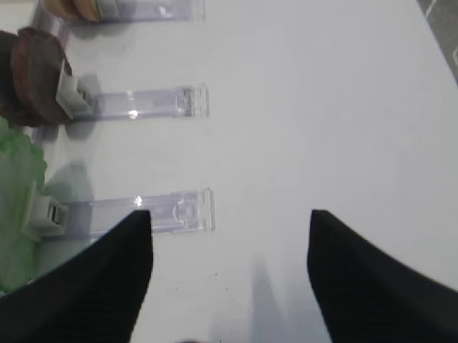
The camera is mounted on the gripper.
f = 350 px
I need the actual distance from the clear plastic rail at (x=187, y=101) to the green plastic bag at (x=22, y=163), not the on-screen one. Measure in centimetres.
17.0
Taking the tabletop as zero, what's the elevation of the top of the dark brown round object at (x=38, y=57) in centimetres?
9.2
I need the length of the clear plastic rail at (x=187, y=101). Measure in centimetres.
12.1
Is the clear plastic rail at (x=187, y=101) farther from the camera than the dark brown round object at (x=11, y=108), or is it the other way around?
clear plastic rail
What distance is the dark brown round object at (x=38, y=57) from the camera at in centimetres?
30.3
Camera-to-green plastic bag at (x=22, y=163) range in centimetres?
26.6
